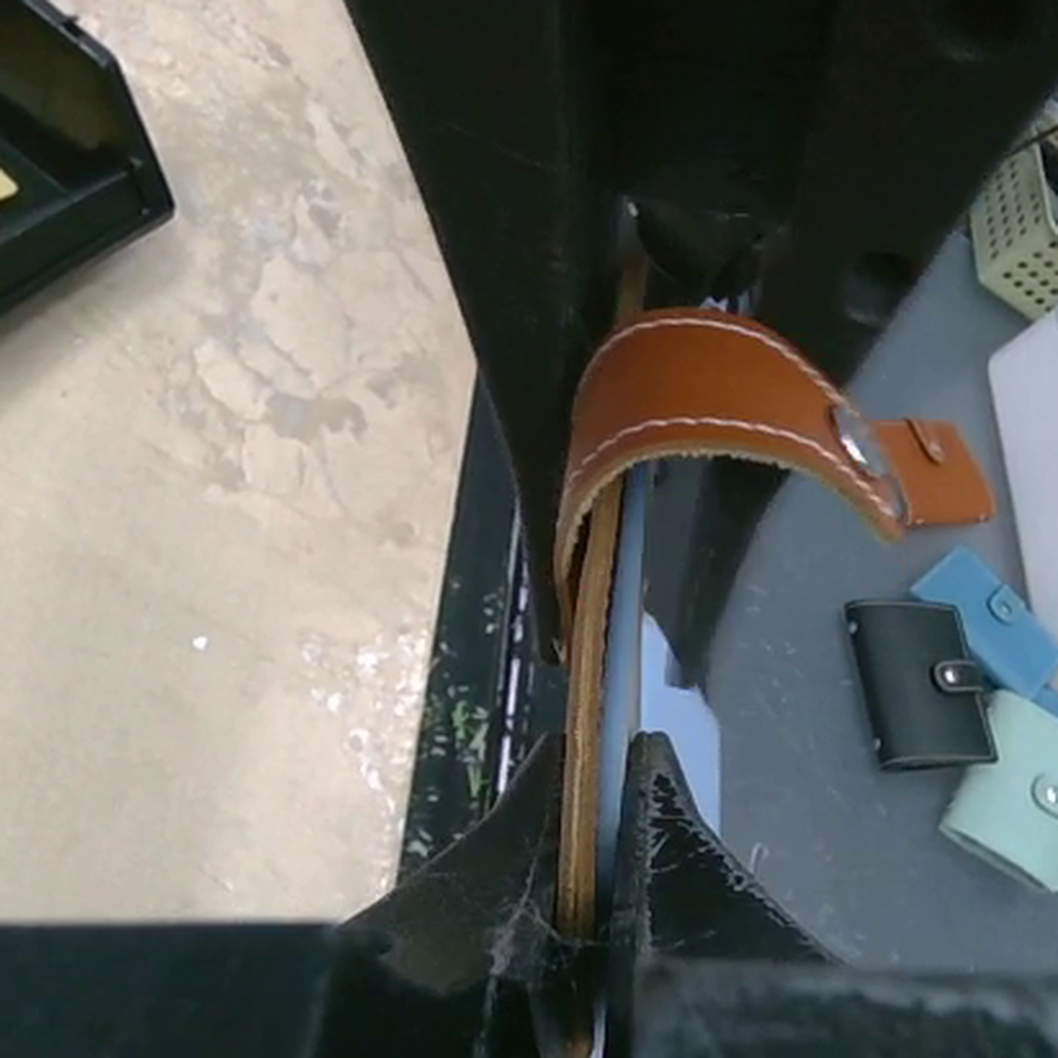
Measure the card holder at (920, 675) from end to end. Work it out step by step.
Actual size ≈ 10.6 cm
Opposite edges: (905, 600), (940, 766)
Size in pixels = sqrt((940 - 905)^2 + (766 - 600)^2) = 170 px
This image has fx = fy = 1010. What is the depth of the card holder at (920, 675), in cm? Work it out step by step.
Depth = focal length * actual size / size in pixels = 1010 * 10.6 / 170 = 63.0 cm
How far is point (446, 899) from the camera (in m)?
0.084
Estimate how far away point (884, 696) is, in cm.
59.3
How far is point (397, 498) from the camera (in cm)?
48.6
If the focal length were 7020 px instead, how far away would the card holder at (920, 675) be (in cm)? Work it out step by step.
Depth = focal length * actual size / size in pixels = 7020 * 10.6 / 170 = 437.7 cm
